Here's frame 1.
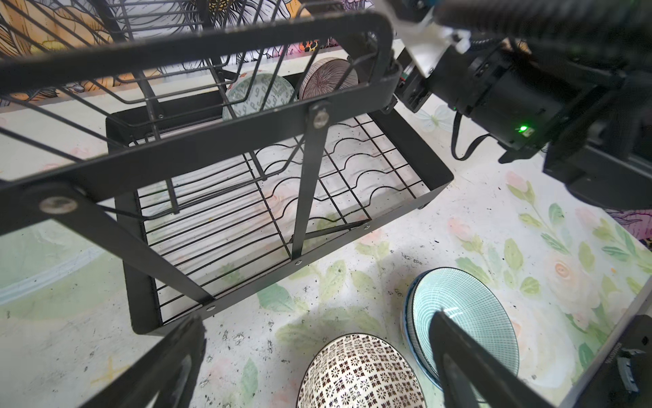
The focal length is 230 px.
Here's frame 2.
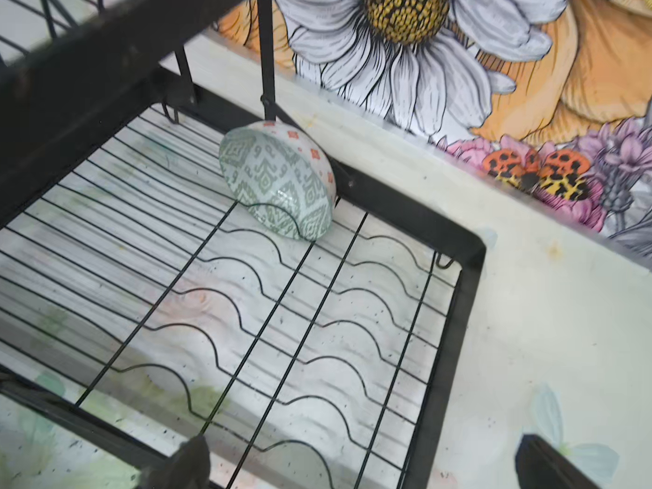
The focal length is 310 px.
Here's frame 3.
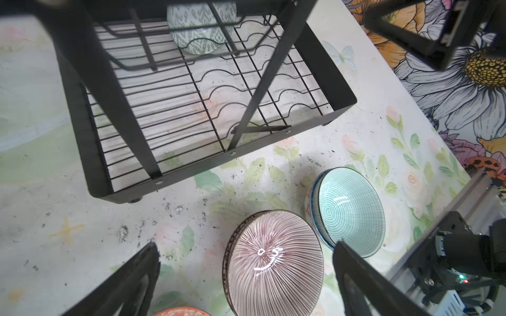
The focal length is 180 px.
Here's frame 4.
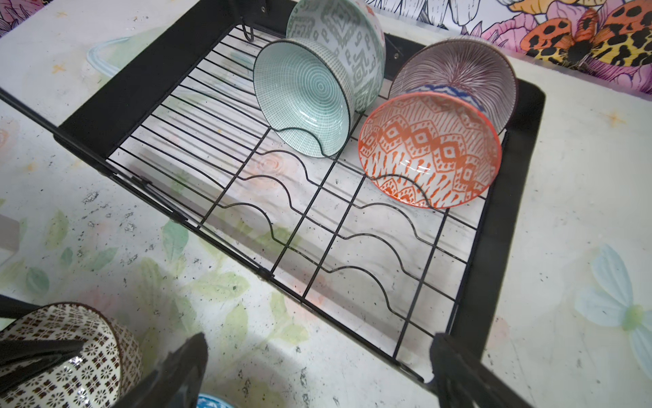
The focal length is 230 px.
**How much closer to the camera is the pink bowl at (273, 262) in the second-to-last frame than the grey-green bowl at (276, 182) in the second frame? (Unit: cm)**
11.0 cm

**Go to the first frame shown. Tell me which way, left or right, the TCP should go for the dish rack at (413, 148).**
right

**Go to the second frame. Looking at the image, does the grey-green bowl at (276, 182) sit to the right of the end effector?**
no

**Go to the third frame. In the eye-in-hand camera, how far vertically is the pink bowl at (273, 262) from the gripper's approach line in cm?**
down 13.4 cm

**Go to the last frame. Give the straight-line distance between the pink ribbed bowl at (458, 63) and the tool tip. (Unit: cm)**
27.9 cm

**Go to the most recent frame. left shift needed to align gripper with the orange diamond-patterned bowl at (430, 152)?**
no

